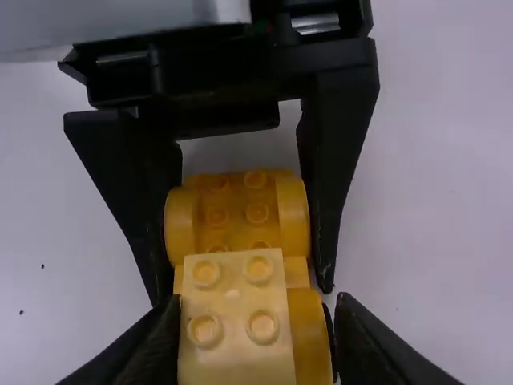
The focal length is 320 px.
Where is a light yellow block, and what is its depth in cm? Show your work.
Location: (236, 338)
Opposite edges: (181, 316), (288, 316)
Size in pixels = 288 - 181 = 107 px
Real size ≈ 3.1 cm
Depth = focal length · real size / size in pixels = 320 · 3.1 / 107 = 9.3 cm
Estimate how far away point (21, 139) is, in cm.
19.0
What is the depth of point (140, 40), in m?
0.09
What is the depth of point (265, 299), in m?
0.09
